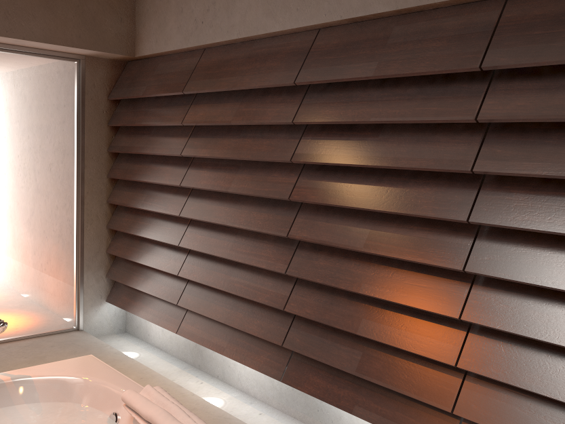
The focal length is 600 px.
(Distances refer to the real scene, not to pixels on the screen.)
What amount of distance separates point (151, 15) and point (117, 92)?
61 cm

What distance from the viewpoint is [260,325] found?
10.6 feet

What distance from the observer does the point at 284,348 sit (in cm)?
319

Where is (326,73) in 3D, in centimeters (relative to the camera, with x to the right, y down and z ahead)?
(20, -64, 282)

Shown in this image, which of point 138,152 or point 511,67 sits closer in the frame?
point 511,67

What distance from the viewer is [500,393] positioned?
89.9 inches

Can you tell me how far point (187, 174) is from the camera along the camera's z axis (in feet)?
12.2

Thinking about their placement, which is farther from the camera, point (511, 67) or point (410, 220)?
point (410, 220)

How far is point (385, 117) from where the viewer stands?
2564mm

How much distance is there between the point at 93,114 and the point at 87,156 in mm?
302

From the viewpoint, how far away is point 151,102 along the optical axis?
161 inches

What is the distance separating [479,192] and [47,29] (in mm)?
2884

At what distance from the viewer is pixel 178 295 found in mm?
3829

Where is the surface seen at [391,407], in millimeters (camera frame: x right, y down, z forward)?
(479, 857, 2639)

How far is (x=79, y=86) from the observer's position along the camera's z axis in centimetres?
426

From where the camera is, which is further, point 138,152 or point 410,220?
point 138,152

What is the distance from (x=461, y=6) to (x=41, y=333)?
3471mm

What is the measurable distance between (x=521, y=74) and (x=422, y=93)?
40 centimetres

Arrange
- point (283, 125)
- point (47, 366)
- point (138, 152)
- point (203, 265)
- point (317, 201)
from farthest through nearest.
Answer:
point (138, 152) → point (203, 265) → point (283, 125) → point (317, 201) → point (47, 366)

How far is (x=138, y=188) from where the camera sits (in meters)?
4.23

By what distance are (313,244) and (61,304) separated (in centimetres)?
226

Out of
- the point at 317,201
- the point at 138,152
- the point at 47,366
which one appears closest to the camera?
the point at 47,366

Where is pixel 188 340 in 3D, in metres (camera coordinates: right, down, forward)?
(-0.64, 0.87, 4.03)
